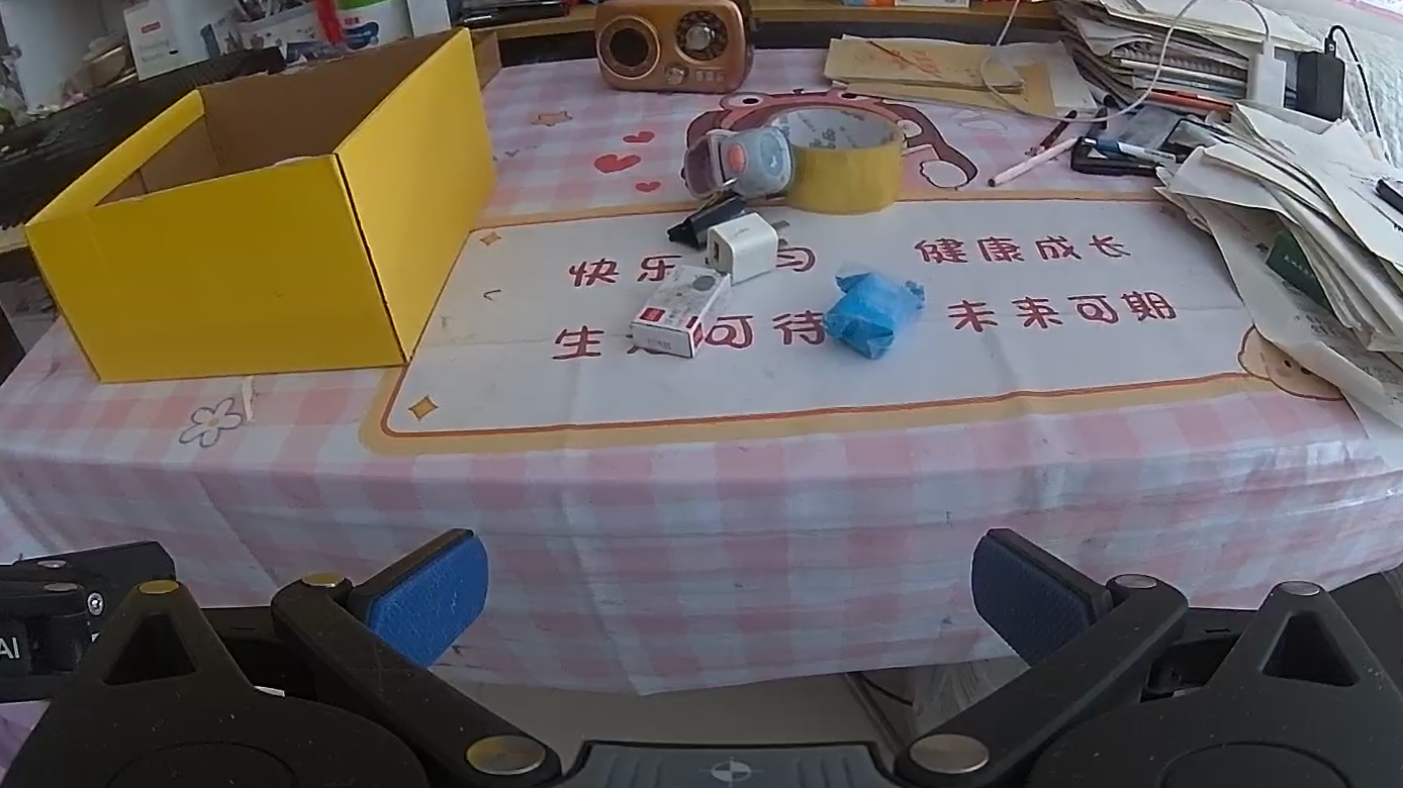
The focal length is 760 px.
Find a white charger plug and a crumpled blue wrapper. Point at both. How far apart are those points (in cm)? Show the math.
White charger plug: pixel (740, 252), depth ≈ 38.1 cm
Crumpled blue wrapper: pixel (870, 310), depth ≈ 33.5 cm
Gap across the image ≈ 6.6 cm
Depth gap = 38.1 − 33.5 = 4.6 cm
Total distance = √(gap across the image² + depth gap²) = √(6.6² + 4.6²) = 8.0 cm
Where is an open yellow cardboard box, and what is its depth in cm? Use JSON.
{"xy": [250, 263], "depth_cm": 30.7}
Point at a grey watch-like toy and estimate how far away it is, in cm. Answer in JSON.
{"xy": [740, 159], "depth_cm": 41.1}
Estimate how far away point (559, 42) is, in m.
0.77
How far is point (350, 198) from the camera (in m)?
0.29
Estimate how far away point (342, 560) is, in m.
0.33
